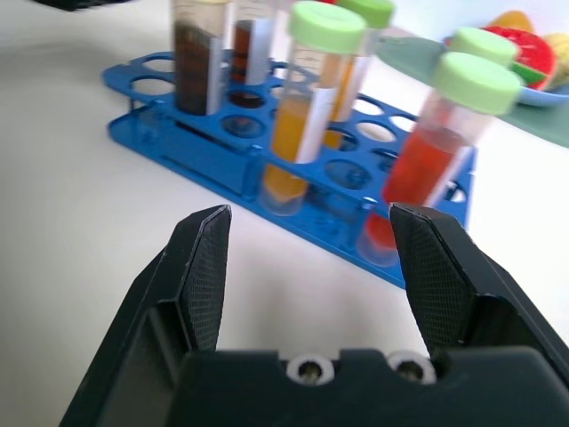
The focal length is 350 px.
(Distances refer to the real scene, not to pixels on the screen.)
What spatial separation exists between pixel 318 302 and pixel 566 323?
155 mm

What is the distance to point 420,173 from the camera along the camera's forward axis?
16.8cm

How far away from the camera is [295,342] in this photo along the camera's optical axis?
0.161 metres

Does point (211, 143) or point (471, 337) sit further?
point (211, 143)

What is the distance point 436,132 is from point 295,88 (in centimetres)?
6.8

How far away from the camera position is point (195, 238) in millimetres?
77

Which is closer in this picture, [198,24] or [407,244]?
[407,244]

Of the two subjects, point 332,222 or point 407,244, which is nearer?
point 407,244

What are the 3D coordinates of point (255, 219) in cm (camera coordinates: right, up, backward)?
(-1.5, -0.4, -21.7)

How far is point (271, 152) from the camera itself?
0.647ft

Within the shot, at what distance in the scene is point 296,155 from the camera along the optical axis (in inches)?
7.53

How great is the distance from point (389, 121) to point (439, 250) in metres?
0.207

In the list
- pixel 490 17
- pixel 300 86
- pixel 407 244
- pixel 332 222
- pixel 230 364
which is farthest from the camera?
pixel 490 17

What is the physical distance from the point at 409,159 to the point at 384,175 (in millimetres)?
34

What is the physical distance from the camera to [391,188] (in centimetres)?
18.3

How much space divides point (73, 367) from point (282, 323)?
8.9 cm

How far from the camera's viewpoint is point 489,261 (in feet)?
0.227

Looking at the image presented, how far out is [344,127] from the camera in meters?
0.236

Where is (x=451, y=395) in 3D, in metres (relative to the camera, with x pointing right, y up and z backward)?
(0.024, -0.026, -0.049)

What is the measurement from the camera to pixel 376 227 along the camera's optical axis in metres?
0.195

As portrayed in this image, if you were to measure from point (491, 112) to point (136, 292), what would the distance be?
0.147 meters

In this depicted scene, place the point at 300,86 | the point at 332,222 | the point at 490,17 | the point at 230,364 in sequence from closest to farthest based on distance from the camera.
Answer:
the point at 230,364 < the point at 300,86 < the point at 332,222 < the point at 490,17

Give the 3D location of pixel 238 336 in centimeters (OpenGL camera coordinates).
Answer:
(-1.8, -5.6, -15.7)
